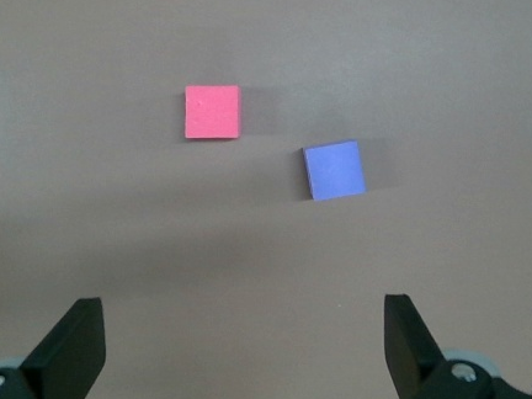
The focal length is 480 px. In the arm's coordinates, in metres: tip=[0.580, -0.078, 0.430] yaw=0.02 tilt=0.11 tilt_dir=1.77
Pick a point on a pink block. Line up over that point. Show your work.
Pink block: at (212, 105)
Spot straight below the gripper: (271, 175)
Error right in the image ~ -0.064 m
Error up in the image ~ 0.085 m
Image right, in the arm's axes = (cos(yaw), sin(yaw)) = (cos(0.02), sin(0.02)) = (1.000, 0.020)
Image up, in the arm's axes = (-sin(yaw), cos(yaw)) = (-0.020, 1.000)
Move = error right * image right + error up * image up = -0.064 * (1.000, 0.020) + 0.085 * (-0.020, 1.000) = (-0.066, 0.084) m
Target = tip + move = (0.580, -0.078) + (-0.066, 0.084) = (0.514, 0.006) m
Length of the move = sqrt((-0.066)**2 + 0.084**2) = 0.107 m
Lined up before moving (within 0.02 m)? 0.107 >= 0.02, so no
